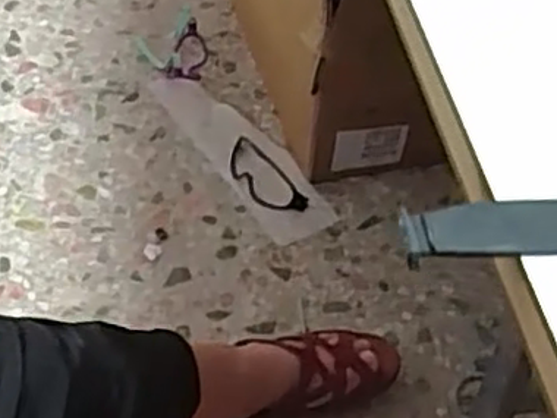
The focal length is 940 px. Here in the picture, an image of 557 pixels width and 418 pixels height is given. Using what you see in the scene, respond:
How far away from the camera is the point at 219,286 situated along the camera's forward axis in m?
1.17

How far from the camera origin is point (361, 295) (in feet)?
3.85

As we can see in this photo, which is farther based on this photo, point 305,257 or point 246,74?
point 246,74

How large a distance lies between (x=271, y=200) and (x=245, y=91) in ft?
0.74

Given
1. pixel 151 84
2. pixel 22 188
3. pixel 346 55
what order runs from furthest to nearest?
pixel 151 84, pixel 22 188, pixel 346 55

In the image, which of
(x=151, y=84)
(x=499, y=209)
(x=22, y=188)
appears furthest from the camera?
(x=151, y=84)

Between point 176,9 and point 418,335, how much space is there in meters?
0.71

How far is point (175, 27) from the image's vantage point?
1511 millimetres

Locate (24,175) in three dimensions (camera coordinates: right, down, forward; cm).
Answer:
(-34.9, -4.6, 128.1)

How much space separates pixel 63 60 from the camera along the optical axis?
1451mm

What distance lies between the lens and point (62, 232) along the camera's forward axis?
3.953ft

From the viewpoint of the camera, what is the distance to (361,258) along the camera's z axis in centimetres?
121.3

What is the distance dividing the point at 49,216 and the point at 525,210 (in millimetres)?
1063

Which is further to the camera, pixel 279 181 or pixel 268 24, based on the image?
pixel 268 24

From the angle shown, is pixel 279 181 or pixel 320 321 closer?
pixel 320 321

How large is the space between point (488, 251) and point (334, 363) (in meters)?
0.83

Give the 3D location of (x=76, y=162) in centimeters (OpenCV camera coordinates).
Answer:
(-28.0, -6.5, 129.9)

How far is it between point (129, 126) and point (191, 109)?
3.77 inches

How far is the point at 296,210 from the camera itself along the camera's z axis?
1.26m

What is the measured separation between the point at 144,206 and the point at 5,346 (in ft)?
2.19

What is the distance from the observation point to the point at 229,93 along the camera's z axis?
1428 millimetres

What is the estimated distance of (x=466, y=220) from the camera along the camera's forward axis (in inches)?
8.80

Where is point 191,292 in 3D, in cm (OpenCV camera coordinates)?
(-10.7, 10.1, 115.4)
